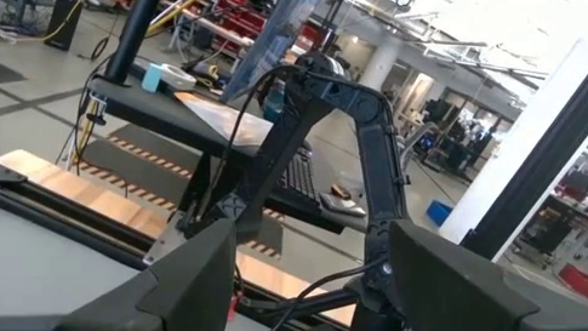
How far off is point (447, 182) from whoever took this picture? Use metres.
5.18

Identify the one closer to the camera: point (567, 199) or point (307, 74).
point (307, 74)

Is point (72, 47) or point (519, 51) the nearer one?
point (72, 47)

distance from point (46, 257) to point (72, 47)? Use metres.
4.19

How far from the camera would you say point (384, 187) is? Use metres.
0.46

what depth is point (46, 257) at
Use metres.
0.54

